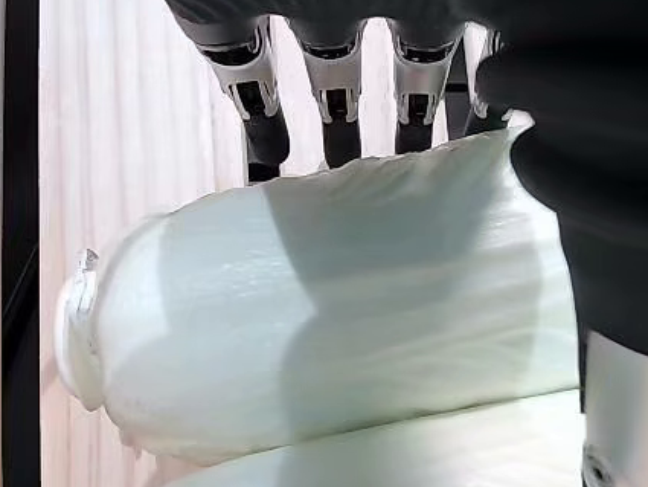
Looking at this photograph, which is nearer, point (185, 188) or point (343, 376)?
point (343, 376)

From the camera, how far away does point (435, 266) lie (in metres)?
0.095

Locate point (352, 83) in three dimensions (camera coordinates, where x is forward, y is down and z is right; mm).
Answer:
(147, -47, 9)

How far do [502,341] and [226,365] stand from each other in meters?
0.056

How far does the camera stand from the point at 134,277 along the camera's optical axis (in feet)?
0.337

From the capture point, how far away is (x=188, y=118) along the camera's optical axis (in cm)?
18.1

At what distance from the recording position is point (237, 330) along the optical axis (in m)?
0.098

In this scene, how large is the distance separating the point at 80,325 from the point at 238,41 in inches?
2.75

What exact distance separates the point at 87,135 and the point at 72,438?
0.339 ft

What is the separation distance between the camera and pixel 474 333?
95mm

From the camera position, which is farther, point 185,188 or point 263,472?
point 185,188

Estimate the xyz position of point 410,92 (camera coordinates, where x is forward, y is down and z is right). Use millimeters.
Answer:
(143, -44, 26)

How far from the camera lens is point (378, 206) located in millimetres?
100

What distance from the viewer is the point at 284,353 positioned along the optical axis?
0.097m

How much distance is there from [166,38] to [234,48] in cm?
8.5

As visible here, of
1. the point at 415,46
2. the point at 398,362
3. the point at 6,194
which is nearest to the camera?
the point at 398,362

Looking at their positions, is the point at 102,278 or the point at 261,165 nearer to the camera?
the point at 102,278

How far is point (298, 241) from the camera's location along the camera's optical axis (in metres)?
0.100

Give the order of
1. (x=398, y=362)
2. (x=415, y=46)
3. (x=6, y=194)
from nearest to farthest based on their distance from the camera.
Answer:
(x=398, y=362)
(x=415, y=46)
(x=6, y=194)

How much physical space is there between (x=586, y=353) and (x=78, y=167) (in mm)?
172

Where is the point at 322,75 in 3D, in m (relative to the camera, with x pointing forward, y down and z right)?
(0.138, -0.046, 0.000)

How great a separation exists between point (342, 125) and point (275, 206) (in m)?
0.068

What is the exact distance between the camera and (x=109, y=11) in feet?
0.611
